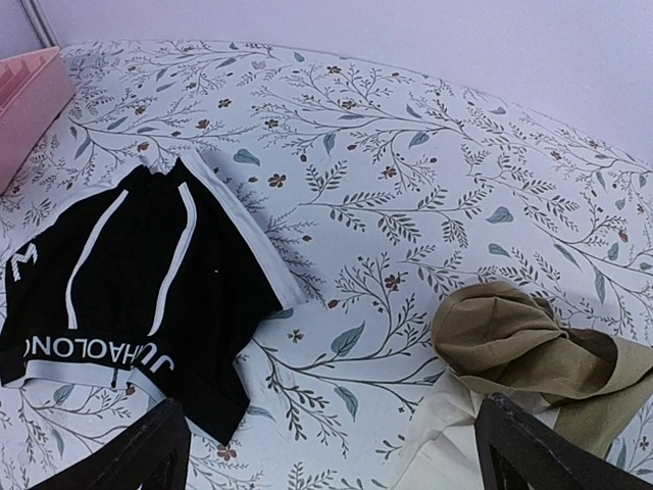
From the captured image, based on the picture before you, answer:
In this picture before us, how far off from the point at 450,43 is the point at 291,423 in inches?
17.07

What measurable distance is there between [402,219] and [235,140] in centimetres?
19.1

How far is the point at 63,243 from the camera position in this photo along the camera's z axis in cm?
26.8

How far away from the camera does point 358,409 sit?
0.227 metres

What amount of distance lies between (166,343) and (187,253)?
79mm

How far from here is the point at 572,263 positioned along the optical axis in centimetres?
28.2

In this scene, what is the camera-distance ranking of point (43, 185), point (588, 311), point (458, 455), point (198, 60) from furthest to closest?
point (198, 60), point (43, 185), point (588, 311), point (458, 455)

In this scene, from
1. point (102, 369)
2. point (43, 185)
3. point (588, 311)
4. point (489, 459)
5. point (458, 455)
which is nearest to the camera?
point (489, 459)

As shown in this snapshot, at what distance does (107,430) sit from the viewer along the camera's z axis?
8.19 inches

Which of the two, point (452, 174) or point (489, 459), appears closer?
point (489, 459)

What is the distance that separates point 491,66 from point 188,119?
0.376m

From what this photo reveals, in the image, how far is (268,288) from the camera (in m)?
0.252

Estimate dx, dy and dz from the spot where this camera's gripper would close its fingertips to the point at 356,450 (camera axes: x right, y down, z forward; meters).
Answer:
(0.018, 0.093, 0.119)

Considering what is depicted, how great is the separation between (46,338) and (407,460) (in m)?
0.307

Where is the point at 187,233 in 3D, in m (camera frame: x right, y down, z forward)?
(-0.118, -0.008, 0.273)

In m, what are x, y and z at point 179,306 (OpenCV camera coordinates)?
(-0.111, 0.047, 0.238)

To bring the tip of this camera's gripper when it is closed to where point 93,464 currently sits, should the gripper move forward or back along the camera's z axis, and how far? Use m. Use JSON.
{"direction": "back", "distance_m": 0.040}

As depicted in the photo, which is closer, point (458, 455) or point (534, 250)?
point (458, 455)

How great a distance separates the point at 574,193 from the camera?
1.063 feet

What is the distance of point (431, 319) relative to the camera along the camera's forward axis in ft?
0.850

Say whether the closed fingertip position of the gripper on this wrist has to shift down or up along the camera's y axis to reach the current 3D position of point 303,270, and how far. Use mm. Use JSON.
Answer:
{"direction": "up", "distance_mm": 30}

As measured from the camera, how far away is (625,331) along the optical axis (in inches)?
9.72

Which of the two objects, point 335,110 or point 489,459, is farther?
point 335,110

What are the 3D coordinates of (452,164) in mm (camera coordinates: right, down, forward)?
(127, -79, 335)

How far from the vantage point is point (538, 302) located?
0.828ft

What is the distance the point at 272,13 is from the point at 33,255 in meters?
0.411

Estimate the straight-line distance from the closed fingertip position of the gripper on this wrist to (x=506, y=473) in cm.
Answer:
5.4
